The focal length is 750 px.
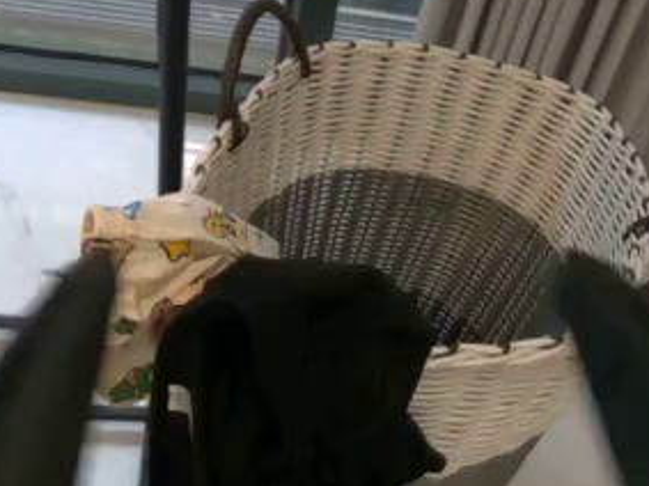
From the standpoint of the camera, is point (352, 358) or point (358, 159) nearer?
point (352, 358)

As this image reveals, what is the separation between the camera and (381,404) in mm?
413

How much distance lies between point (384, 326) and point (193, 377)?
0.109 metres

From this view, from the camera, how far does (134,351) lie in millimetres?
448

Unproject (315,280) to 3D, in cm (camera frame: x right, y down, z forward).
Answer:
(-0.5, 2.0, 38.6)

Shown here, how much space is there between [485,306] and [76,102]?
870mm

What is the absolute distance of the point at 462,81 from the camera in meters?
0.783

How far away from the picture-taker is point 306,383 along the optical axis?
0.387 meters

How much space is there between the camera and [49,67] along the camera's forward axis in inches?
53.54

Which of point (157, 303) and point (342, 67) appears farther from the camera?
point (342, 67)

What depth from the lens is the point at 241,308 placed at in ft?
1.180

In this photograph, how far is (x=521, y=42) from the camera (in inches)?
46.13

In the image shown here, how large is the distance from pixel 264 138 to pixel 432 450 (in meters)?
0.307

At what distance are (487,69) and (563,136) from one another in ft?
0.344

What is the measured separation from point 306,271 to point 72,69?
1.124m

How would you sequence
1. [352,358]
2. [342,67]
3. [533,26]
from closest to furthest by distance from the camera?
[352,358] < [342,67] < [533,26]

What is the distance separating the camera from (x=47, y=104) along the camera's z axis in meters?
1.342

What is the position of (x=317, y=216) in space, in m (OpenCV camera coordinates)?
(-0.008, -0.027, 0.810)

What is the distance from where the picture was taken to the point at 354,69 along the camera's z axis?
0.731 meters

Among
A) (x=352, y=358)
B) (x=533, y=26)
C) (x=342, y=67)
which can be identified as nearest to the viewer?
(x=352, y=358)

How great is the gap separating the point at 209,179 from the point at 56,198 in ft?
2.257

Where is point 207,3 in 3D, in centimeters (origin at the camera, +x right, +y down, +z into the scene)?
(-21.7, -44.2, 139.2)
